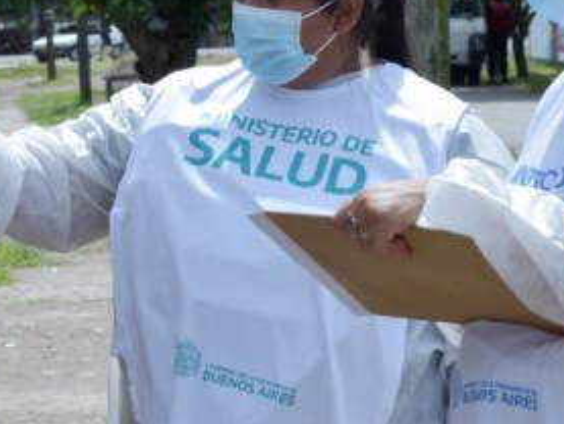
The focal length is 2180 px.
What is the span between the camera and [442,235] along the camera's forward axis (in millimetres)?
2661

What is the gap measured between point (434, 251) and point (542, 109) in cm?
46

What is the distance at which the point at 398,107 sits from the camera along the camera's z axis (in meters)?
3.85

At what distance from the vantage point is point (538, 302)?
2.67 metres

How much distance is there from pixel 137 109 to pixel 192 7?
1090 centimetres

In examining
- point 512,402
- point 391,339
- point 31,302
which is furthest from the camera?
point 31,302

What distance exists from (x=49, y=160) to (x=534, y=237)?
1437 millimetres

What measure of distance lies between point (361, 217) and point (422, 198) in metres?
0.09

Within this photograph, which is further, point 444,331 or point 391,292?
point 444,331

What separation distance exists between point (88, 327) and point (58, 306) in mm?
873

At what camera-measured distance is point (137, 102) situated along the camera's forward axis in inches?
157

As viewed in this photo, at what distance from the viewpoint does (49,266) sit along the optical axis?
14.3m

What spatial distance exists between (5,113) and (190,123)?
32144 mm

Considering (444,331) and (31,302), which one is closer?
(444,331)

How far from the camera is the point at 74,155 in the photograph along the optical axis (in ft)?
12.8

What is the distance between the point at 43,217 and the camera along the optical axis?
3.84m

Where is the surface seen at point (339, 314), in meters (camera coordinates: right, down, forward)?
(0.10, 0.17, 3.64)

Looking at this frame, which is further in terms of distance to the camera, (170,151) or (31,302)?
(31,302)

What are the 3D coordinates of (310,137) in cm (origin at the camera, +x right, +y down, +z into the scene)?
(5, -13, 380)

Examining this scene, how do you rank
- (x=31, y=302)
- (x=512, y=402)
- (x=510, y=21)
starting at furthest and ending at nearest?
1. (x=510, y=21)
2. (x=31, y=302)
3. (x=512, y=402)

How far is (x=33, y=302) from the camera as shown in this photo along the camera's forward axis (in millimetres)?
12400

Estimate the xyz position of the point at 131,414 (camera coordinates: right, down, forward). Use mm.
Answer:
(-264, 355, 3821)

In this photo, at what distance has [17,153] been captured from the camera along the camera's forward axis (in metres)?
3.80
